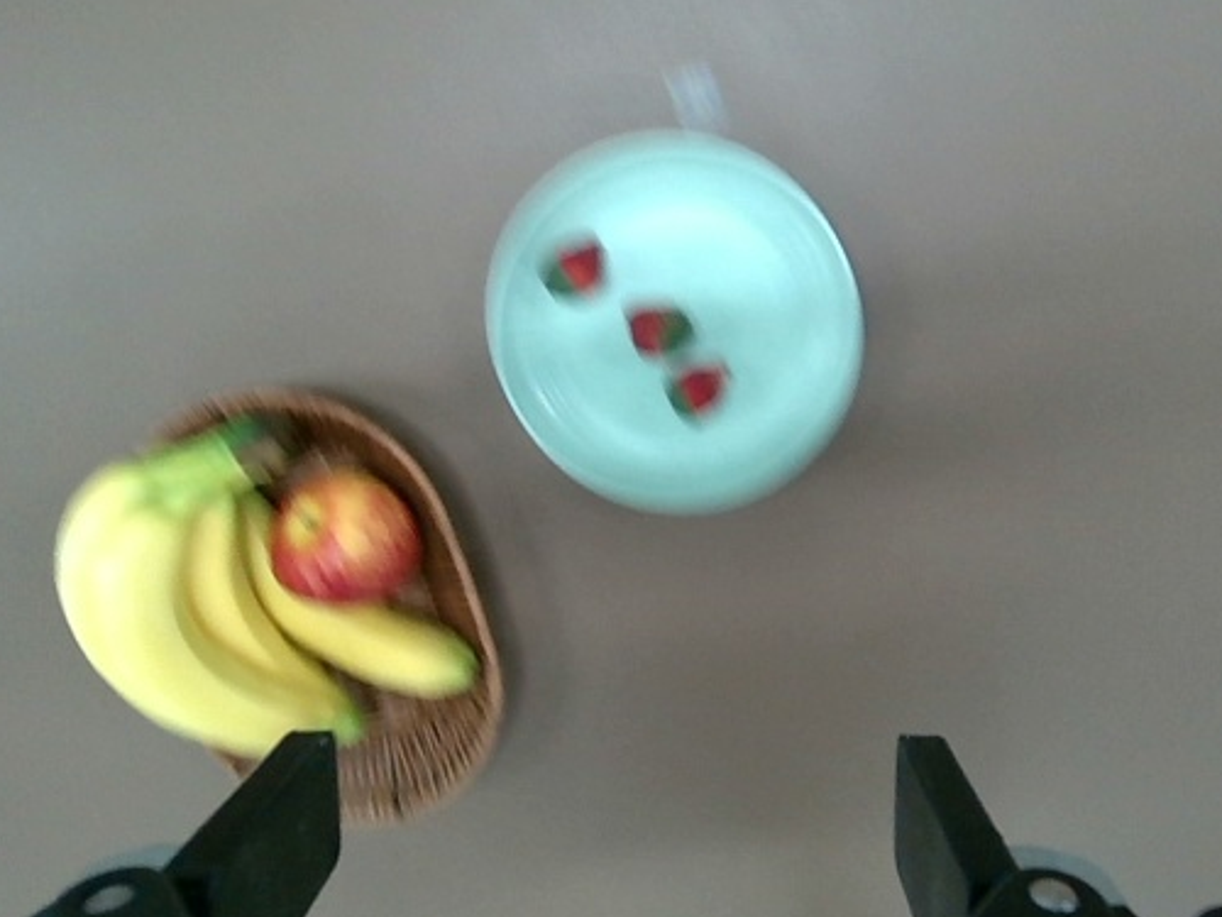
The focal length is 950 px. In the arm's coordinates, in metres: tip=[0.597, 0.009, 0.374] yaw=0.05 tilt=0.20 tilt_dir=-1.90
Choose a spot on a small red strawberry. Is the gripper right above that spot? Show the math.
Small red strawberry: pixel (658, 331)
Going straight down, the gripper lands at: (710, 326)
Error right in the picture ≈ -0.027 m
Error up in the picture ≈ 0.000 m
Picture right, in the arm's axes = (cos(yaw), sin(yaw)) = (cos(0.05), sin(0.05)) = (0.999, 0.050)
Picture up, in the arm's axes = (-sin(yaw), cos(yaw)) = (-0.050, 0.999)
Move = error right · picture right + error up · picture up = -0.027 · (0.999, 0.050) + 0.000 · (-0.050, 0.999) = (-0.027, -0.001) m
Goal = tip + move = (0.597, 0.009) + (-0.027, -0.001) = (0.570, 0.008) m
Distance to move = √((-0.027)² + (-0.001)²) = 0.027 m
Lined up (within 0.02 m)? 0.027 ≥ 0.02, so no
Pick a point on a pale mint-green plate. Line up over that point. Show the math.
Pale mint-green plate: pixel (702, 226)
Going straight down, the gripper lands at: (710, 326)
Error right in the picture ≈ -0.003 m
Error up in the picture ≈ 0.054 m
Picture right, in the arm's axes = (cos(yaw), sin(yaw)) = (cos(0.05), sin(0.05)) = (0.999, 0.050)
Picture up, in the arm's axes = (-sin(yaw), cos(yaw)) = (-0.050, 0.999)
Move = error right · picture right + error up · picture up = -0.003 · (0.999, 0.050) + 0.054 · (-0.050, 0.999) = (-0.006, 0.054) m
Goal = tip + move = (0.597, 0.009) + (-0.006, 0.054) = (0.591, 0.063) m
Distance to move = √((-0.006)² + 0.054²) = 0.054 m
Lined up before moving (within 0.02 m)? 0.054 ≥ 0.02, so no
